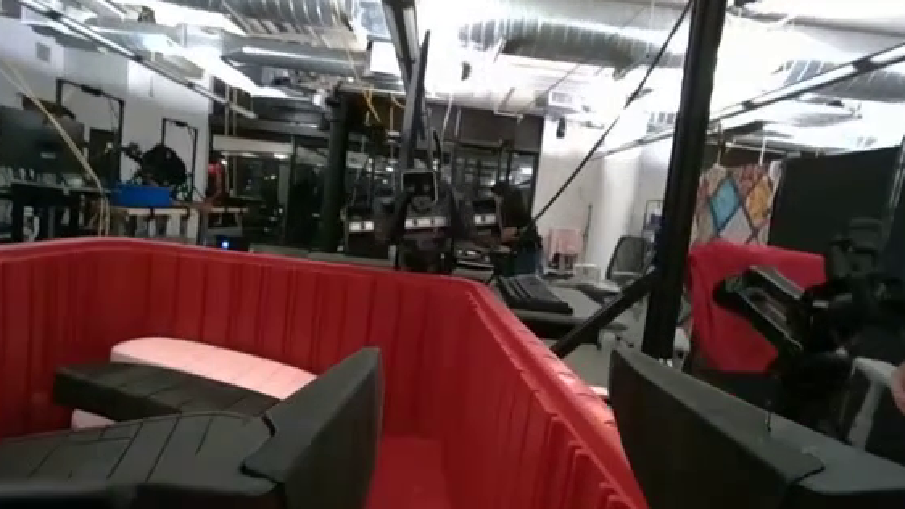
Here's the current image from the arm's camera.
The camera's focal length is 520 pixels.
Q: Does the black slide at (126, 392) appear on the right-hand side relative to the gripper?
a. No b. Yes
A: a.
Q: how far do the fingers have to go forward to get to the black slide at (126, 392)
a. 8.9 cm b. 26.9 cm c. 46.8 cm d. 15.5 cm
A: b.
